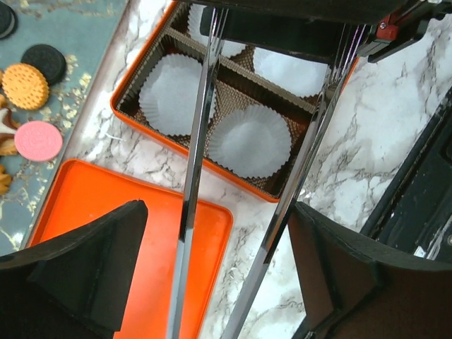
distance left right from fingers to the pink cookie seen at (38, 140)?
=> Left by 7.9 in
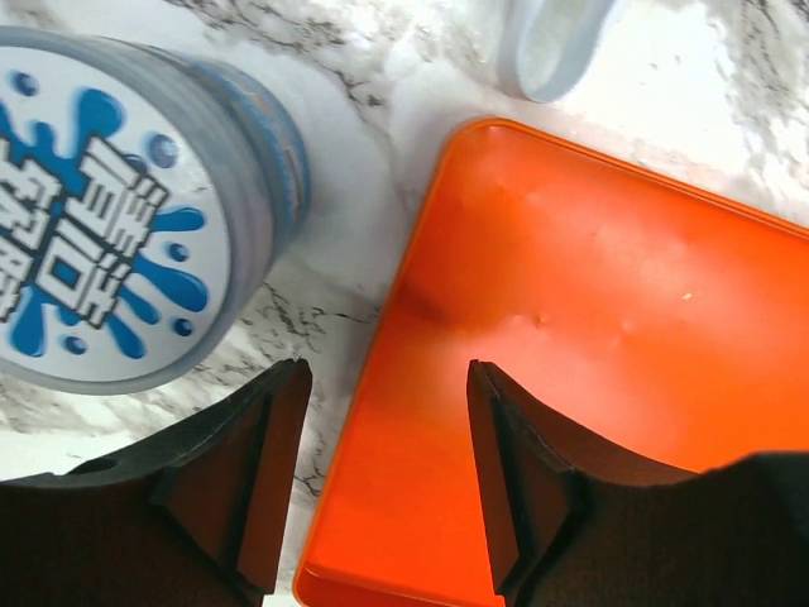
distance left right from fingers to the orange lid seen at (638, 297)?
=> Right by 3.3 in
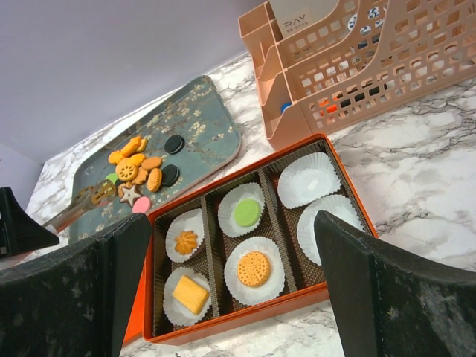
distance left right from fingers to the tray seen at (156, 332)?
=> Left by 4.2 in
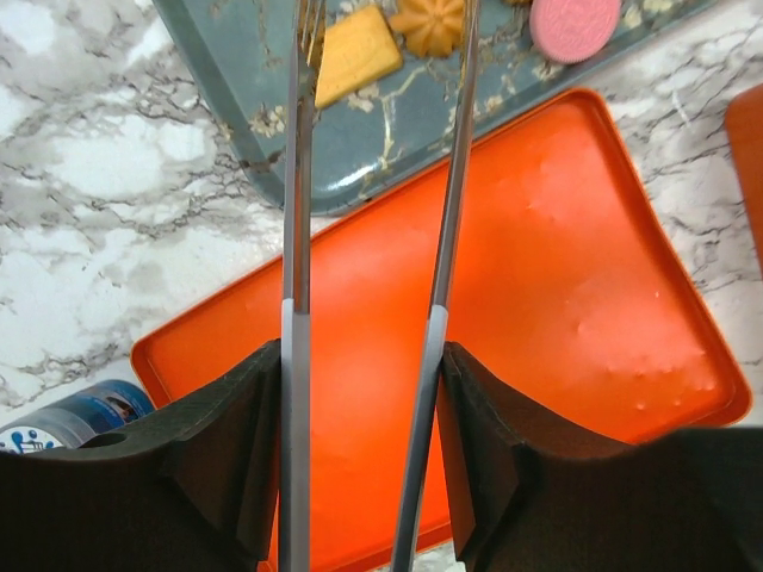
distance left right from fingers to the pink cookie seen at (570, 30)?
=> Right by 3.9 in
